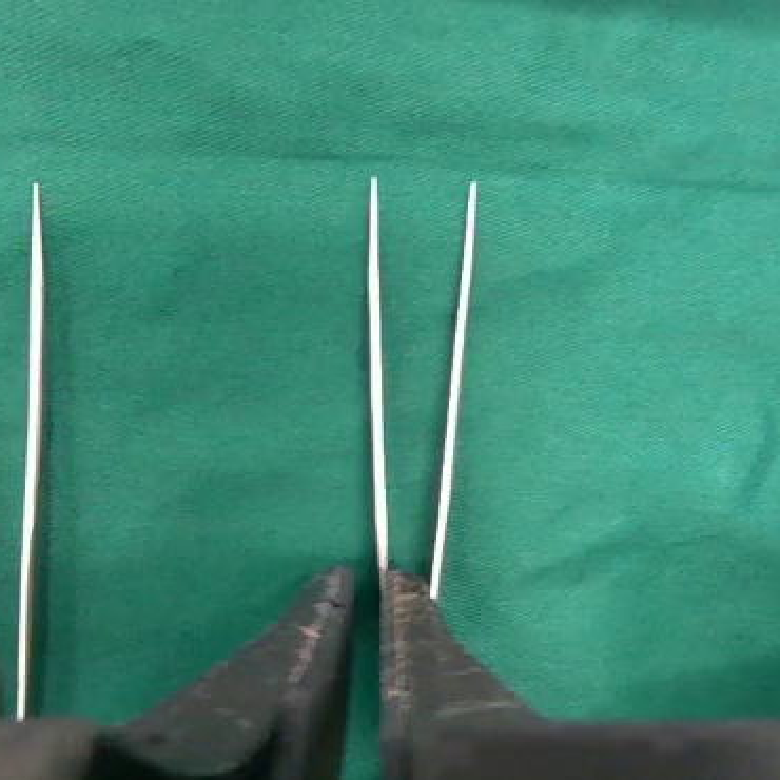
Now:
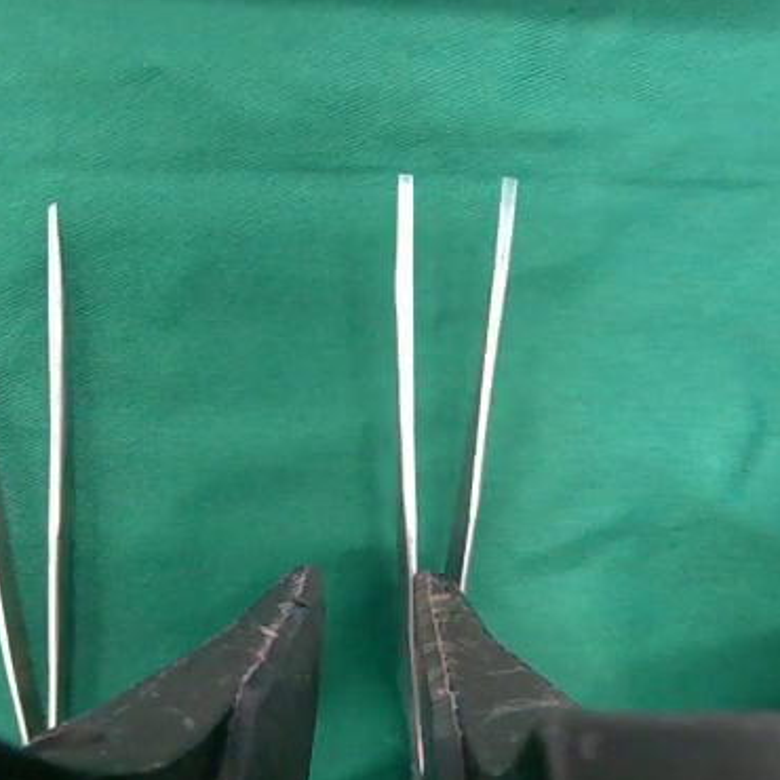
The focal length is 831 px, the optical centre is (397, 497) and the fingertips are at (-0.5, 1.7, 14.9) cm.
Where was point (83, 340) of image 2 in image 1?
[63, 331]
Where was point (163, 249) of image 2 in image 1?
[153, 236]
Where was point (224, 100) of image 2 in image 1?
[223, 78]
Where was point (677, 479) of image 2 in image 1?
[684, 493]
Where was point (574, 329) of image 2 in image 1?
[581, 334]
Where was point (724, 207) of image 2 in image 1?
[740, 211]
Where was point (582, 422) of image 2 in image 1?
[588, 431]
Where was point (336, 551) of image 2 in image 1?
[327, 558]
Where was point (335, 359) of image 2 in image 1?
[332, 357]
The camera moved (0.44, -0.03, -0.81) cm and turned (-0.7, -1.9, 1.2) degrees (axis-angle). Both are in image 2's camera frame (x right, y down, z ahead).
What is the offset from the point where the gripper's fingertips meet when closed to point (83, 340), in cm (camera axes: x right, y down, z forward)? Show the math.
Same point in image 1: (63, 331)
Lens distortion: small
Without the rotation = (63, 331) rotated by (0.7, 1.9, -1.2) degrees = (90, 329)
Disparity in y = 329 - 340 = -11 px
Pixels from centre = 329 - 497 = -168 px
Depth = (focal length * move down - pixels from centre * move ahead) / disparity = (831 * (-0.03) - (-168) * (-0.81)) / (-11) = (-24.93 - 136.08) / (-11) = -161.01 / (-11) = 14.6 cm
Right of the camera = (x - centre x) * depth / focal length = (83 - 397) * 14.6 / 831 = -5.5 cm
Down from the camera = (y - centre y) * depth / focal length = (340 - 497) * 14.6 / 831 = -2.8 cm
From the fingertips = (right, down, depth) - fingertips = (-5.5, -2.8, 14.6) - (-0.5, 1.7, 14.9) = (-5.0, -4.5, -0.3) cm
Would closing now pinch that exact spot? no
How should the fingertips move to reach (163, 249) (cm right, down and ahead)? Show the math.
Same point in image 1: (153, 236)
Lens distortion: small
Without the rotation = (153, 236) rotated by (0.7, 1.9, -1.2) degrees = (176, 232)
Disparity in y = 232 - 249 = -17 px
Pixels from centre = 232 - 497 = -265 px
Depth = (focal length * move down - pixels from centre * move ahead) / disparity = (831 * (-0.03) - (-265) * (-0.81)) / (-17) = (-24.93 - 214.65) / (-17) = -239.58 / (-17) = 14.1 cm
Right of the camera = (x - centre x) * depth / focal length = (163 - 397) * 14.1 / 831 = -4.0 cm
Down from the camera = (y - centre y) * depth / focal length = (249 - 497) * 14.1 / 831 = -4.2 cm
From the fingertips = (right, down, depth) - fingertips = (-4.0, -4.2, 14.1) - (-0.5, 1.7, 14.9) = (-3.5, -5.9, -0.8) cm
Would closing now pinch that exact spot? no
